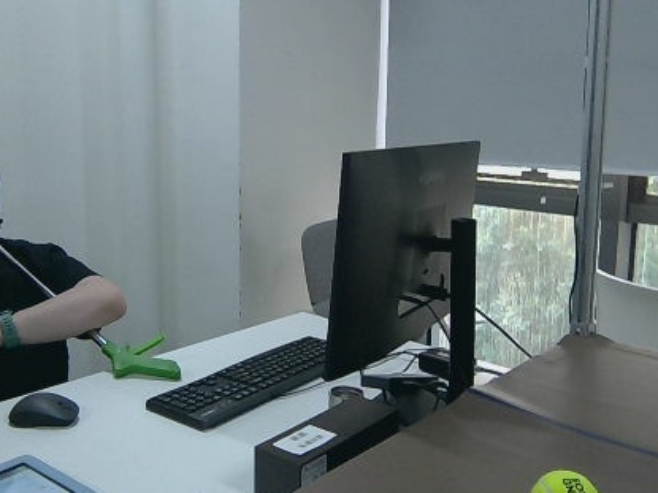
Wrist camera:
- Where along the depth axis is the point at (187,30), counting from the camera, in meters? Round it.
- 2.44 m, roughly.
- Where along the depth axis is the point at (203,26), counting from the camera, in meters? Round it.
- It's roughly 2.40 m from the lens.
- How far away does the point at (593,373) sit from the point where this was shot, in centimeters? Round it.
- It's 116 cm away.
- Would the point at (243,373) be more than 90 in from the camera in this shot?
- No
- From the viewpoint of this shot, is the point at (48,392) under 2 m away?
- Yes
